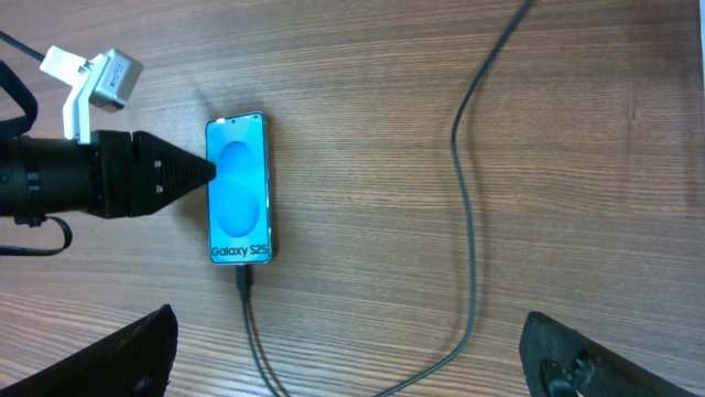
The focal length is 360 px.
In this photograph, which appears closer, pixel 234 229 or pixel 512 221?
pixel 512 221

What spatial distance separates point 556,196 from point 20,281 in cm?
60.0

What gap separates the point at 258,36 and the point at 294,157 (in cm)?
13.5

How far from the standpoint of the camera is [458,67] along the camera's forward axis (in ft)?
1.008

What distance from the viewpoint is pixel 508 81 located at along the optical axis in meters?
0.295

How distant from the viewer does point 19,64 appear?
46.6 centimetres

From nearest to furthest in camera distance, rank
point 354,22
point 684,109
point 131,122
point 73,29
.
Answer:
1. point 684,109
2. point 354,22
3. point 131,122
4. point 73,29

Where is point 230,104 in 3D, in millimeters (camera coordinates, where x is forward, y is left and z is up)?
(370, 123, 97)

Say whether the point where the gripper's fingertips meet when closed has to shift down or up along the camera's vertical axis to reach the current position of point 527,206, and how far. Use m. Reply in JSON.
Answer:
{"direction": "up", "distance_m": 0.027}

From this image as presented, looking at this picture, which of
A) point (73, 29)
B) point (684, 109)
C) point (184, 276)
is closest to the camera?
point (684, 109)

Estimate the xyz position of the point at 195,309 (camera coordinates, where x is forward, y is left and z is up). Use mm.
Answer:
(364, 157, -115)

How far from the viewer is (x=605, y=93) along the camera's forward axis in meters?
0.275

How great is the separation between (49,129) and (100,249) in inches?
6.93

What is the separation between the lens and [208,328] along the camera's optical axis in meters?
0.359

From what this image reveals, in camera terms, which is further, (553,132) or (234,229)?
(234,229)

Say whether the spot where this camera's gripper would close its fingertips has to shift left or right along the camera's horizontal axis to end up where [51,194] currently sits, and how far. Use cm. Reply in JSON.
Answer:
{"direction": "left", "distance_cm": 20.8}

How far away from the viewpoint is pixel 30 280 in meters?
0.433

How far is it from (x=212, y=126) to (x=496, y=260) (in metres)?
0.296

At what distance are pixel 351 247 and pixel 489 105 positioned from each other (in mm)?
170

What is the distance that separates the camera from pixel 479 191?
0.296 meters

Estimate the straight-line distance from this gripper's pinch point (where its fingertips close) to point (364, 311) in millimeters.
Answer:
231

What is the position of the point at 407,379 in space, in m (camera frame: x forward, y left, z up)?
(0.302, -0.049, -0.155)

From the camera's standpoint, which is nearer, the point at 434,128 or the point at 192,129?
the point at 434,128

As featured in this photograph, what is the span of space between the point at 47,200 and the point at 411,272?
27.8 centimetres

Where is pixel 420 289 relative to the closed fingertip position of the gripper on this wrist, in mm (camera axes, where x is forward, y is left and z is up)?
(209, -61, -43)

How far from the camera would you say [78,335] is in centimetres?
40.5

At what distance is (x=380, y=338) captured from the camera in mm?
311
